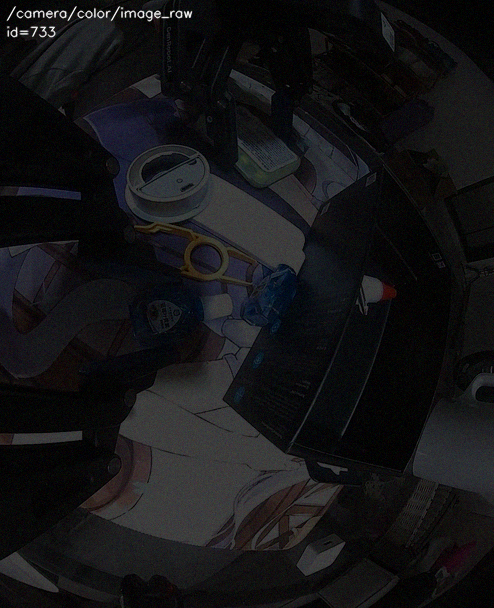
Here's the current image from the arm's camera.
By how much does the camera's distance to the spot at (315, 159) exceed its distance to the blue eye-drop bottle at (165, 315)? 7.1 centimetres.
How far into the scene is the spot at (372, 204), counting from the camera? 9.9 centimetres.
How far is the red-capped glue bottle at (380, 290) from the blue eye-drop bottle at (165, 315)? 16.0 centimetres.
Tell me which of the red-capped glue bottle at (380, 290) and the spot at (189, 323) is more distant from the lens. The red-capped glue bottle at (380, 290).
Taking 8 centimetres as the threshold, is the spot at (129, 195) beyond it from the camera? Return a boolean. True
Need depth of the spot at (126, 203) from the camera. 12.4 centimetres.
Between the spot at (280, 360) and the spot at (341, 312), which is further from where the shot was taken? The spot at (280, 360).
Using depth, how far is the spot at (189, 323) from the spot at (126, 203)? 8.8 centimetres.
